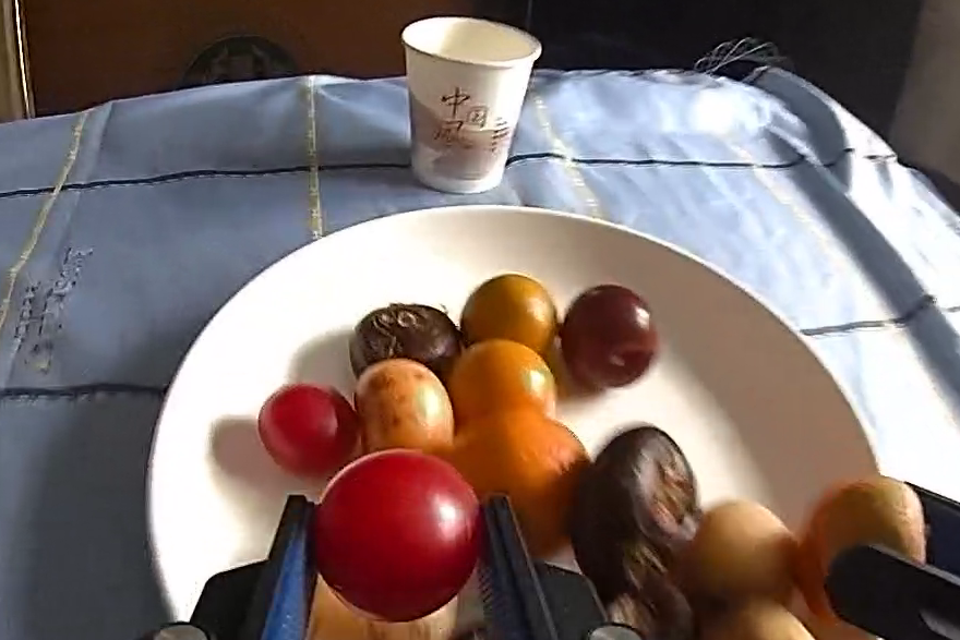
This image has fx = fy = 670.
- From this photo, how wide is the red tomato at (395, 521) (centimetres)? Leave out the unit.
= 2.9
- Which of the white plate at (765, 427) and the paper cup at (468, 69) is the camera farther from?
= paper cup
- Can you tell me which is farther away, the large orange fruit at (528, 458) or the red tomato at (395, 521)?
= large orange fruit
